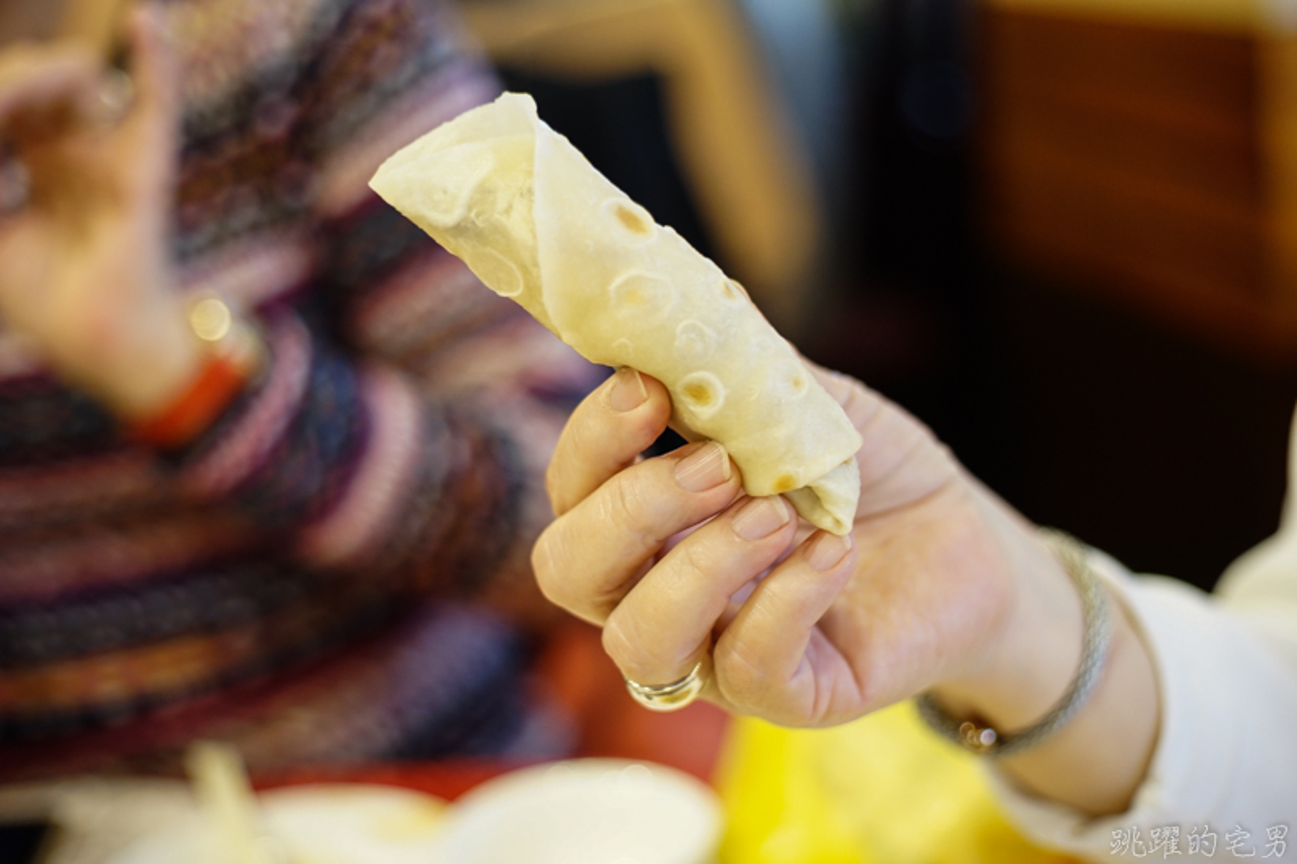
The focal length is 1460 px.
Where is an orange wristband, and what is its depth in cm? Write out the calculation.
Position in the image: (206, 381)
Opposite edges: (164, 448), (239, 323)
Size in pixels = √((239 − 164)² + (448 − 323)²) = 146 px
Real size ≈ 5.4 cm
Distance from the camera = focal length × real size / size in pixels = 1460 × 5.4 / 146 = 54.0 cm
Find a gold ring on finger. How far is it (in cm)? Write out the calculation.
Position in the image: (670, 691)
Opposite edges: (631, 697), (706, 683)
Size in pixels = √((706 − 631)² + (697 − 683)²) = 76 px
Real size ≈ 2.0 cm
Distance from the camera = focal length × real size / size in pixels = 1460 × 2.0 / 76 = 38.4 cm
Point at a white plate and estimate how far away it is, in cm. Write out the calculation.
Position in the image: (586, 817)
Opposite edges: (443, 824), (719, 811)
Size in pixels = √((719 − 443)² + (824 − 811)²) = 276 px
Real size ≈ 8.8 cm
Distance from the camera = focal length × real size / size in pixels = 1460 × 8.8 / 276 = 46.6 cm
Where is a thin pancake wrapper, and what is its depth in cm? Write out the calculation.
Position in the image: (628, 299)
Opposite edges: (433, 133), (856, 488)
Size in pixels = √((856 − 433)² + (488 − 133)²) = 552 px
Real size ≈ 13.7 cm
Distance from the camera = focal length × real size / size in pixels = 1460 × 13.7 / 552 = 36.2 cm
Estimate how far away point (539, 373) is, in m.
0.65
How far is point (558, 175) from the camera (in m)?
0.35
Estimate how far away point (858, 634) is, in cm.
39.5
